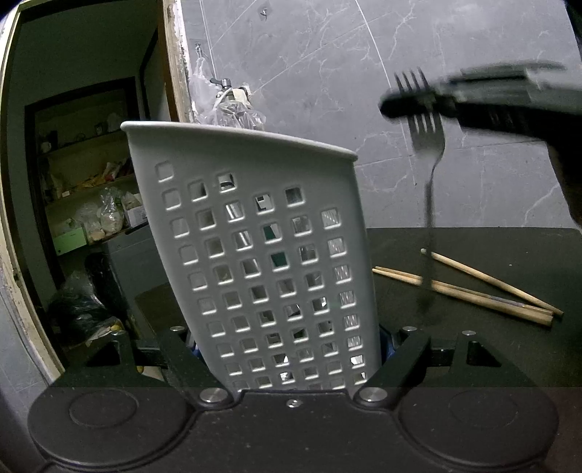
the spot at <118, 299> observed depth - 1415 millimeters
farther of the spot at <210, 175> and the spot at <247, 431> - The spot at <210, 175>
depth of the spot at <231, 286> - 90 millimeters
the spot at <84, 335> depth value - 1206 millimeters
